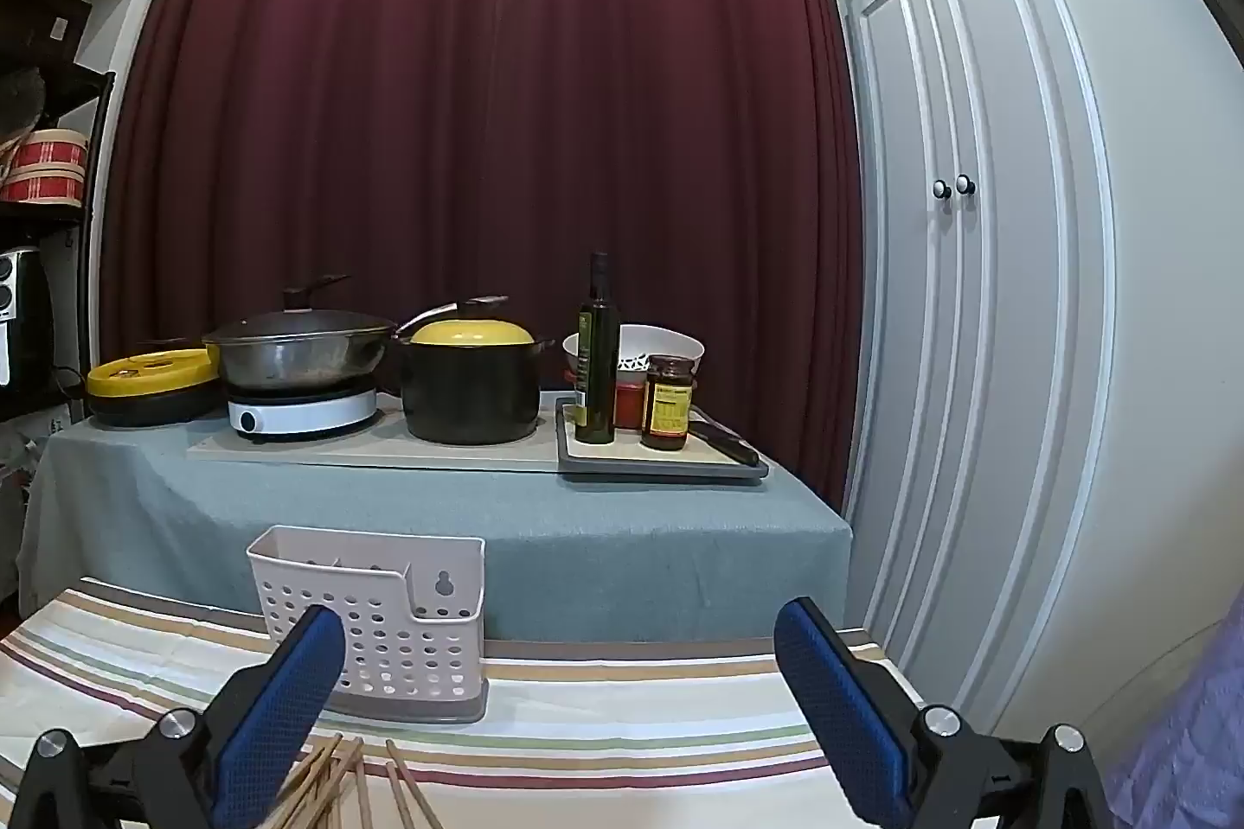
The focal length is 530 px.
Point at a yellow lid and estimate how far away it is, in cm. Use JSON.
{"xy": [453, 333], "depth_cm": 72.7}
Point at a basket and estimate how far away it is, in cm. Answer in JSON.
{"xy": [405, 598], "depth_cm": 36.2}
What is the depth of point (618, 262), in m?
1.05
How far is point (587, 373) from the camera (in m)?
0.73
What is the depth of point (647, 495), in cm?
66.6
